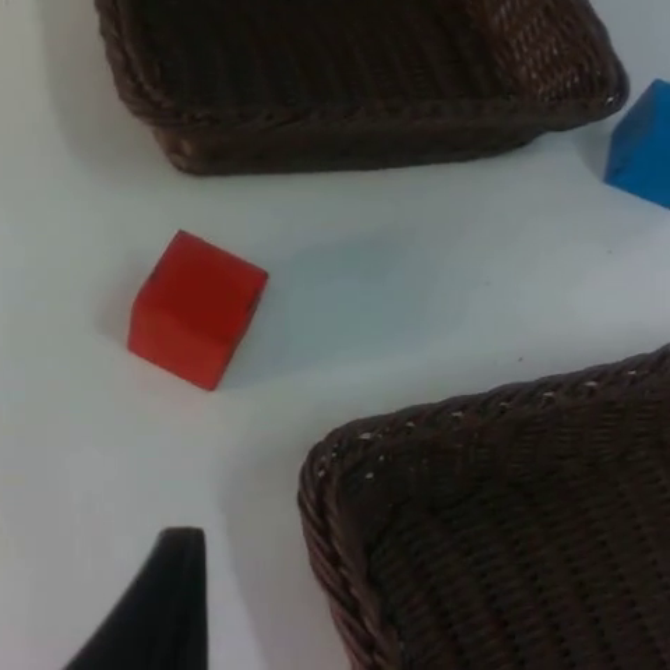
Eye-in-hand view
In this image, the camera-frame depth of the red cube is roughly 39.3 cm.
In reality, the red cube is 5.1 cm wide.
